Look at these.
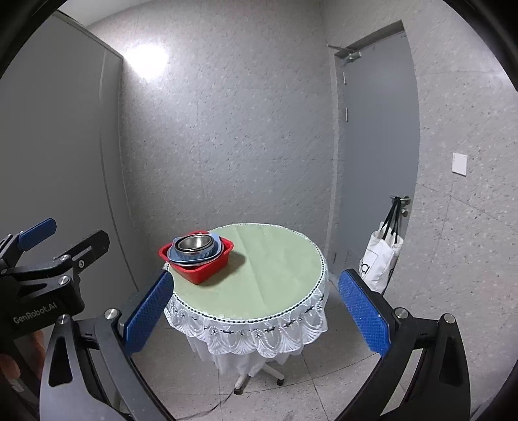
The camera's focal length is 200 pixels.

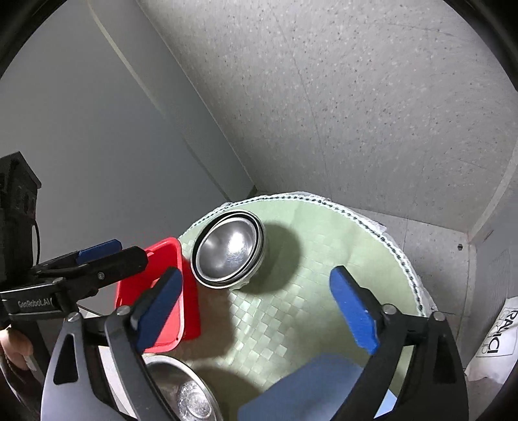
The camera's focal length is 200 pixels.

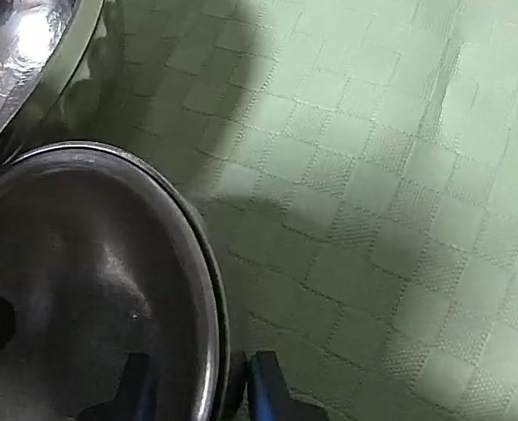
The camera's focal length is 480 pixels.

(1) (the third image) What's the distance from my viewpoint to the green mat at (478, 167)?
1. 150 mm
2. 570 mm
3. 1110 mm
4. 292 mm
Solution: 1
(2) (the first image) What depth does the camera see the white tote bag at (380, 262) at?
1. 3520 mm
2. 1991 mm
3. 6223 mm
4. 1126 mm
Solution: 4
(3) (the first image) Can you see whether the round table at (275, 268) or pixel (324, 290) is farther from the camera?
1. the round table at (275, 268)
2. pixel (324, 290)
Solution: 1
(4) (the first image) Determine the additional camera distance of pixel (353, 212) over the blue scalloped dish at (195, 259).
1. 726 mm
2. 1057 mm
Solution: 2
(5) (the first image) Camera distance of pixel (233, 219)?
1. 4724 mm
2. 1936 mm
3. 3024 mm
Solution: 2
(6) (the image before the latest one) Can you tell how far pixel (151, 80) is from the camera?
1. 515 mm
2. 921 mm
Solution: 2
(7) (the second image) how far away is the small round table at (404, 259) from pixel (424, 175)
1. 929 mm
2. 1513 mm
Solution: 1
